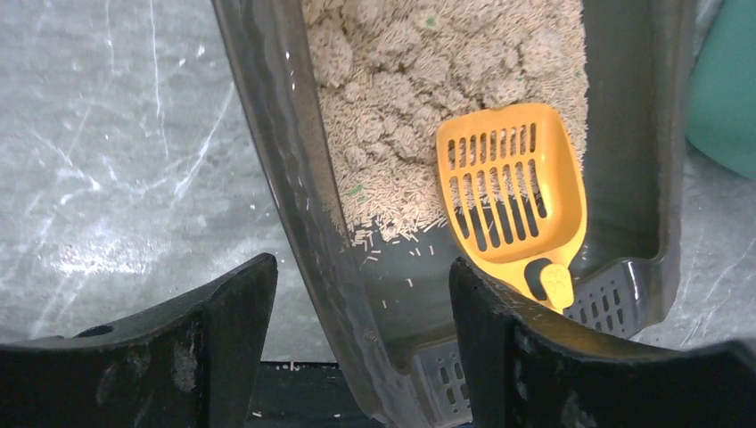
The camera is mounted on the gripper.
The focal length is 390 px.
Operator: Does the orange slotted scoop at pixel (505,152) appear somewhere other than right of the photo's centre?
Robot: no
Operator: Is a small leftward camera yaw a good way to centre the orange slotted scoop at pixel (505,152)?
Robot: no
